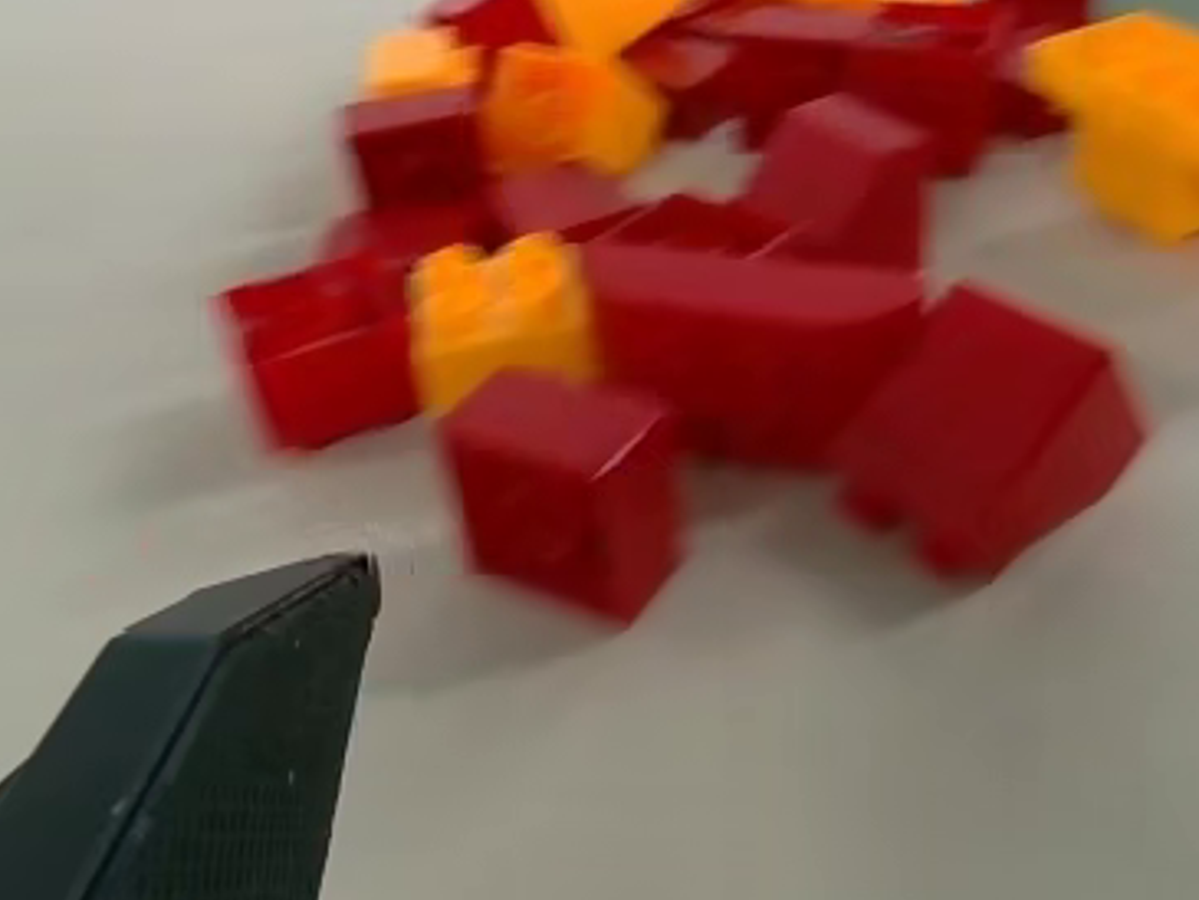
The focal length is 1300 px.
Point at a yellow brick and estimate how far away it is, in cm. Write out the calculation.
Position in the image: (510, 310)
Endpoints: (412, 337), (585, 299)
Apparent size = sqrt((585 - 412)^2 + (337 - 299)^2) = 177 px
Real size ≈ 3.0 cm
Distance = focal length * real size / apparent size = 1300 * 3.0 / 177 = 22.0 cm
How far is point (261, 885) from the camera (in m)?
0.076
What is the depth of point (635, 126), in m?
0.298
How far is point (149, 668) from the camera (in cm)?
7.2
